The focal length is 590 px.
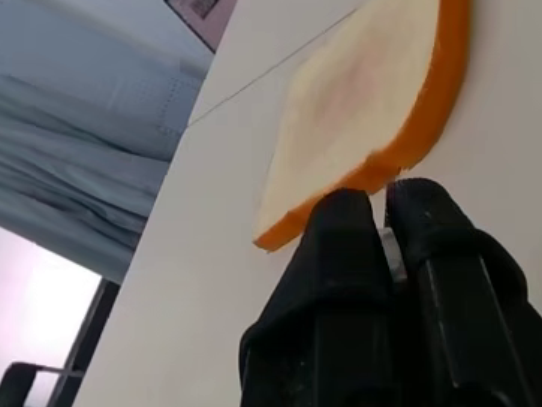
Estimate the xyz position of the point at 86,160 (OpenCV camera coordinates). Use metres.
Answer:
(-0.367, -0.087, 1.215)

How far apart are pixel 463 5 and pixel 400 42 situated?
0.028 meters

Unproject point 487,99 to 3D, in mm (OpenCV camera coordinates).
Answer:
(72, -34, 190)

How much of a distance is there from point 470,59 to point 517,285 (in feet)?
0.512

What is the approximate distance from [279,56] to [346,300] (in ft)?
1.378

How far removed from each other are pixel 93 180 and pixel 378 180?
3.504ft

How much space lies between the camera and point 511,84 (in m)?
0.181

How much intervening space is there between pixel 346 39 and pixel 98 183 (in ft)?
3.307

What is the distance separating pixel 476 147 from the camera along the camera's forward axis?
186mm

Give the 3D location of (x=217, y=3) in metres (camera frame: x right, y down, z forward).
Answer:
(-0.092, -0.351, 1.023)

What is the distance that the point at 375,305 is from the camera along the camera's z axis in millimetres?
64

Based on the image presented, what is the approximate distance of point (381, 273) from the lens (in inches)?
2.73

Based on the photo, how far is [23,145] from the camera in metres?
1.200

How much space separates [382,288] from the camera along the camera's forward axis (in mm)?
65

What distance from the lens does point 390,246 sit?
8.0 centimetres

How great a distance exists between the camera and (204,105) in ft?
2.086

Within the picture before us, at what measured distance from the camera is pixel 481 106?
0.191 metres
